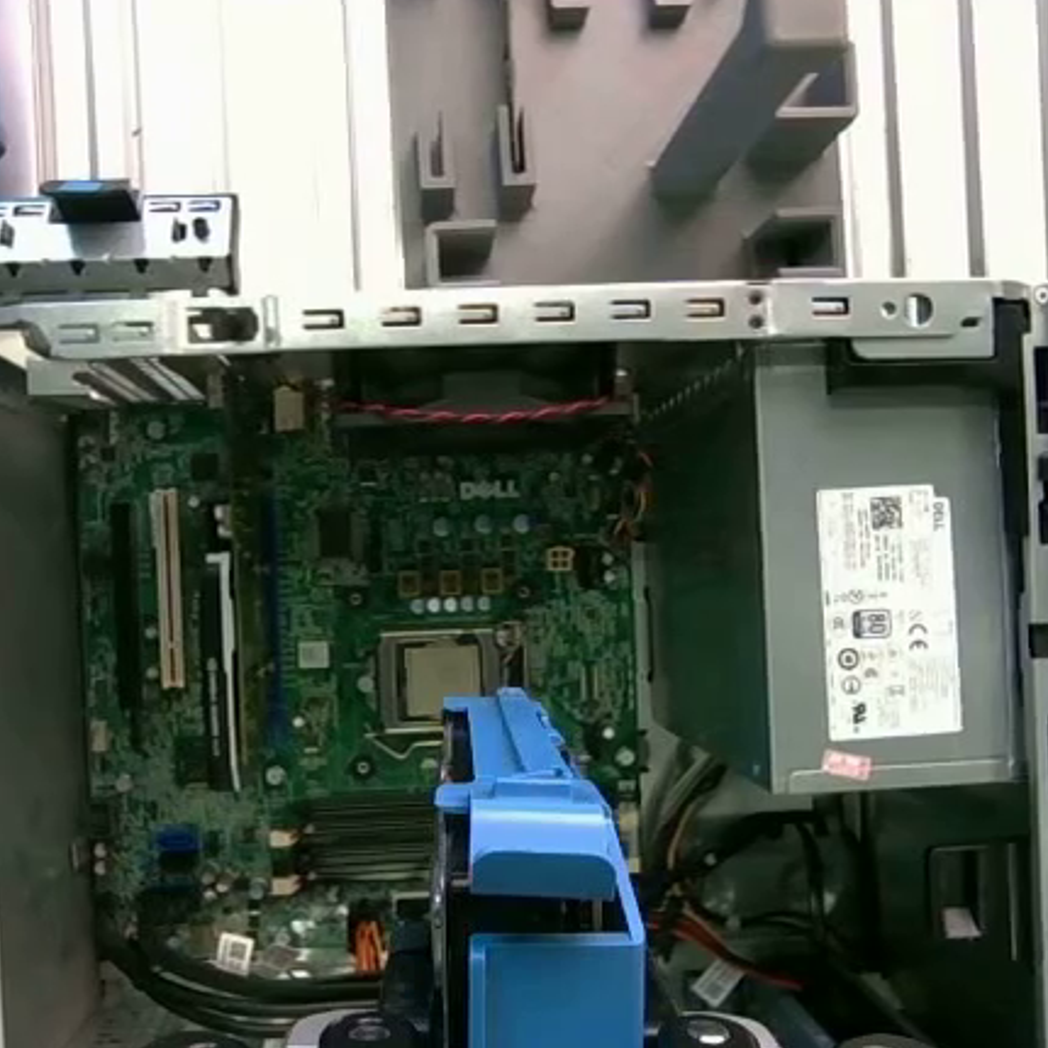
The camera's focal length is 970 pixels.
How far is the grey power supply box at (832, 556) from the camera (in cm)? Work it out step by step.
Actual size ≈ 13.0 cm
Edges: (829, 363), (837, 787)
Apparent size = √((837 − 829)² + (787 − 363)²) = 424 px
Depth = focal length × actual size ÷ apparent size = 970 × 13.0 ÷ 424 = 29.7 cm
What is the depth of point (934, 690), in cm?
29.7
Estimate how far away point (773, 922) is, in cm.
43.9
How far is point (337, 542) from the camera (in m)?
0.425
